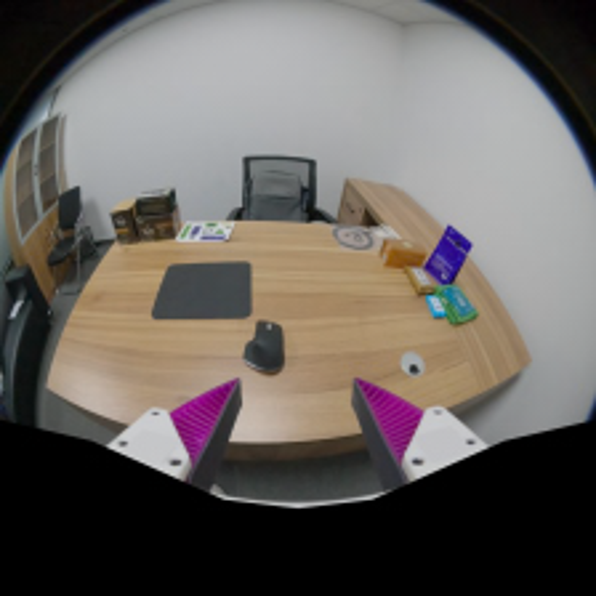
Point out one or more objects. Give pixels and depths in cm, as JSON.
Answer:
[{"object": "wooden table", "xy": [333, 294], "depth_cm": 61.9}, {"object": "black office chair", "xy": [278, 190], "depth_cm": 113.7}, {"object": "dark computer mouse", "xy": [264, 344], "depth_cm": 43.1}, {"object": "purple box", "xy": [448, 254], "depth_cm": 67.2}]

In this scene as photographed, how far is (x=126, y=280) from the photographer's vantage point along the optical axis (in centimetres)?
55.3

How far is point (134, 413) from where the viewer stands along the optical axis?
1.039ft

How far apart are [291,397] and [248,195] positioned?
3.476 feet

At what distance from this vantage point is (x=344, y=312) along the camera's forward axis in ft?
1.891

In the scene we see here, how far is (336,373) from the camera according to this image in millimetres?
454

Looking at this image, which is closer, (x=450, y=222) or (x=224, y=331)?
(x=224, y=331)

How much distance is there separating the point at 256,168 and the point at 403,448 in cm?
136.3

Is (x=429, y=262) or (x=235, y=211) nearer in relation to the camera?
(x=429, y=262)

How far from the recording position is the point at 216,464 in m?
0.086

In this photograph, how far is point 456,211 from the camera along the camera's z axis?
1.005 meters

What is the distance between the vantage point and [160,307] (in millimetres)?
509

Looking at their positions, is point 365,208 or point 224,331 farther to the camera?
point 365,208

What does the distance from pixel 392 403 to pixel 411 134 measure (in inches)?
74.55

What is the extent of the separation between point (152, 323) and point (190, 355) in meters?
0.139

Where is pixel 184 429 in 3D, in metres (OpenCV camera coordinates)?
(-0.054, 0.063, 0.087)

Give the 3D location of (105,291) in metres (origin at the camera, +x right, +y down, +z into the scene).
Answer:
(-0.575, -0.017, 0.509)

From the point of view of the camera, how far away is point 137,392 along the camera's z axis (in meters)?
0.349
